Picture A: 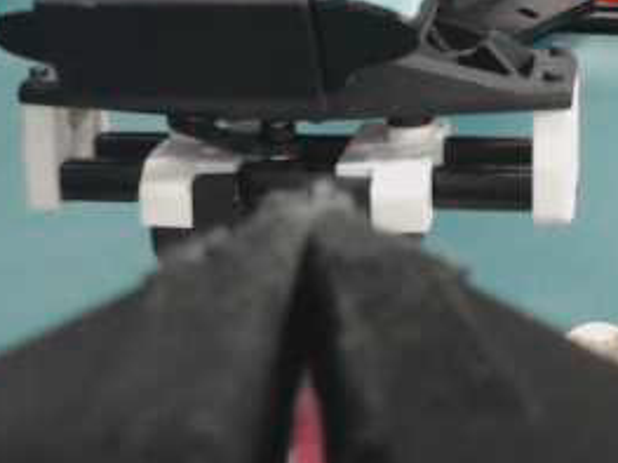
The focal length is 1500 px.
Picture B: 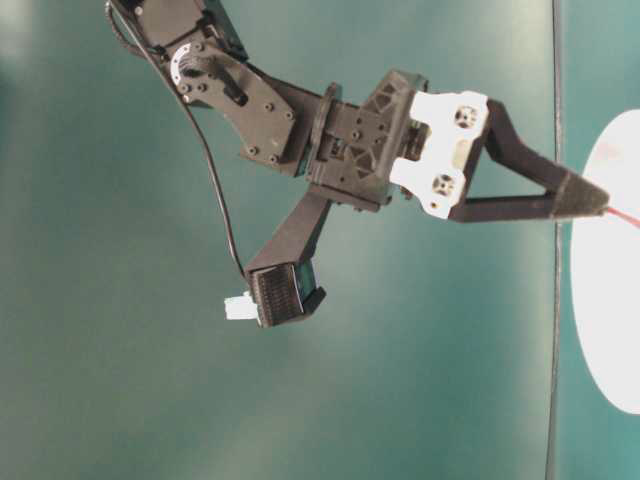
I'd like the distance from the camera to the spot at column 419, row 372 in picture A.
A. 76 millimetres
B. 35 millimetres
A
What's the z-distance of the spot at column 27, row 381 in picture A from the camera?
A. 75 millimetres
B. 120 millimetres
A
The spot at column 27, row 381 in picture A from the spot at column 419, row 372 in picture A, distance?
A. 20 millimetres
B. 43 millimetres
A
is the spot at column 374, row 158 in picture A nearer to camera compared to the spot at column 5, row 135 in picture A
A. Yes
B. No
A
